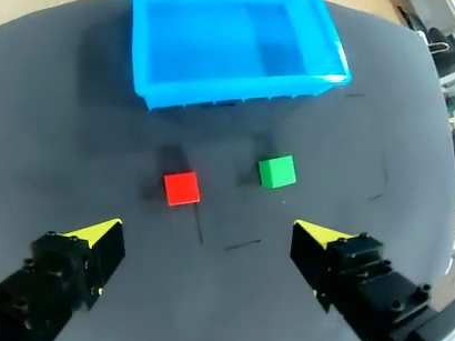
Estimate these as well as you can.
the red cube seen at (182,189), width
[cm] No need to be exact. Somewhere near 3 cm.
What is the distance between the camera and the blue box seen at (230,31)? [cm] No need to be exact. I'd estimate 28 cm.
Taking depth into account, what's the distance between the green cube seen at (276,170) and the blue box seen at (230,31)? [cm] No need to be exact. Estimated: 18 cm.
